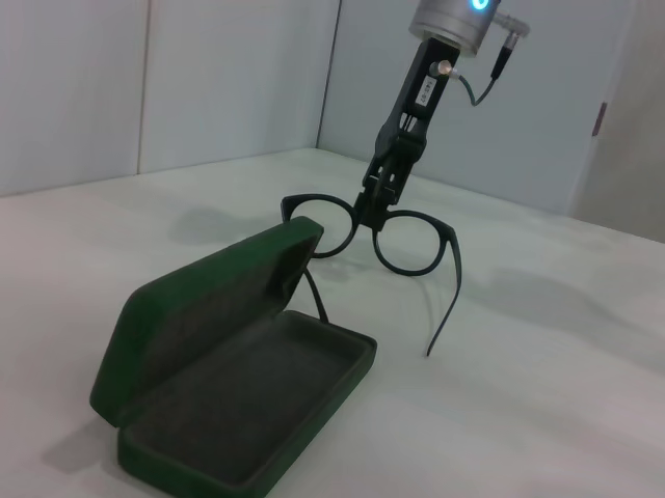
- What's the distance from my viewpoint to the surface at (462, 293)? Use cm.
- 52.4 cm
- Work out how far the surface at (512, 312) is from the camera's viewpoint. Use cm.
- 50.3 cm
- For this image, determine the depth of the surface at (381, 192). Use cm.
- 48.3 cm
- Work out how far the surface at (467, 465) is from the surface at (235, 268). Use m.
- 0.148 m
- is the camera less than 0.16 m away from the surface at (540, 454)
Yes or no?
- No
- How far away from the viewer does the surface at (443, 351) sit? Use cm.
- 41.9 cm
